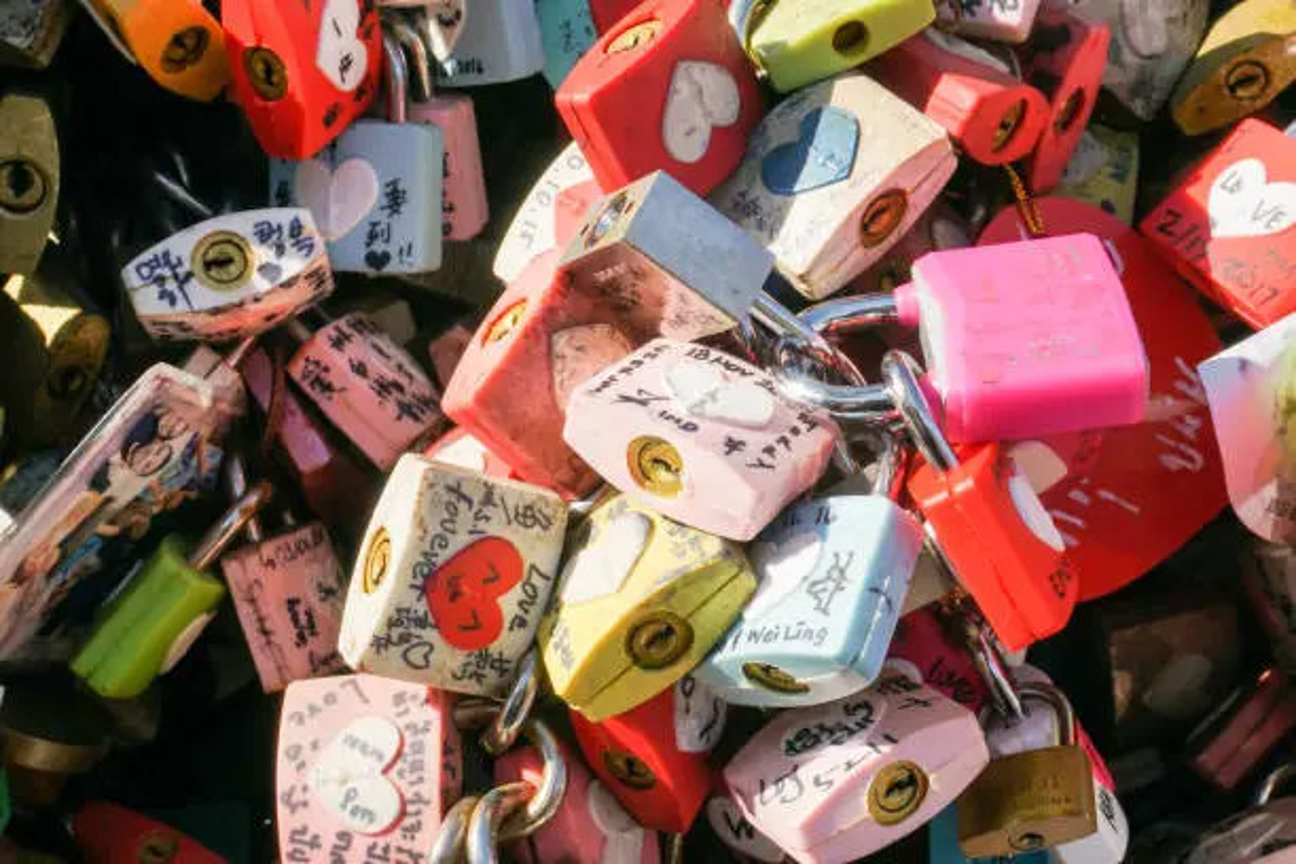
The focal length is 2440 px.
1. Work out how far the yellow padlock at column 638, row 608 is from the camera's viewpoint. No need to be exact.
about 46 centimetres
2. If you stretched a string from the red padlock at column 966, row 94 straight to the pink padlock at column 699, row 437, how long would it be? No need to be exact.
about 10 centimetres
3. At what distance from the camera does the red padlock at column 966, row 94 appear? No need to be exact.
about 51 centimetres
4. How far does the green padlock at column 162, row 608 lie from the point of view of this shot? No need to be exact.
about 51 centimetres
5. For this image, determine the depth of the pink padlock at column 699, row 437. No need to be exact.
about 46 centimetres
